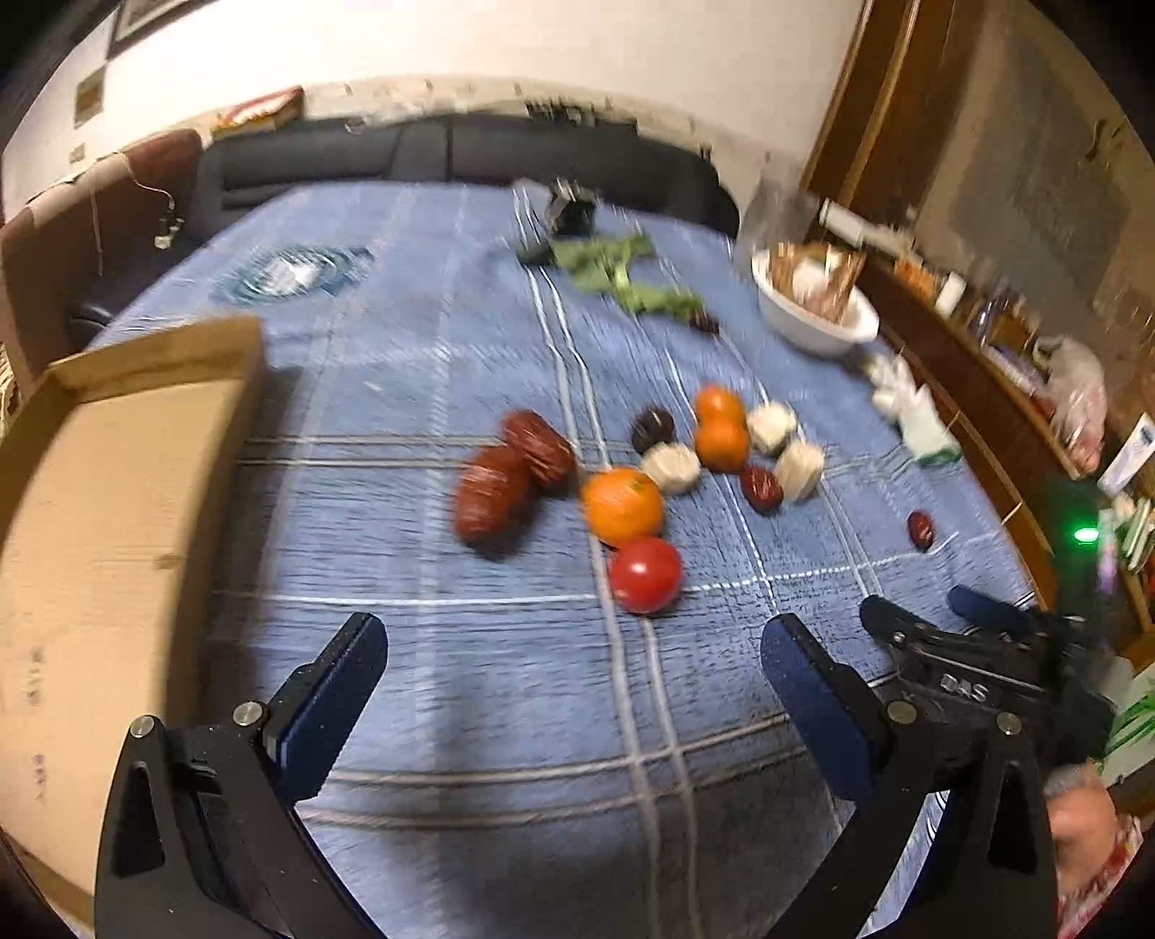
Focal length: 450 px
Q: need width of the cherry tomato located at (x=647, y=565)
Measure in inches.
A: 1.1 inches or so.
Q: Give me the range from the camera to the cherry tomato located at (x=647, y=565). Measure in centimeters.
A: Looks like 16.1 centimeters.
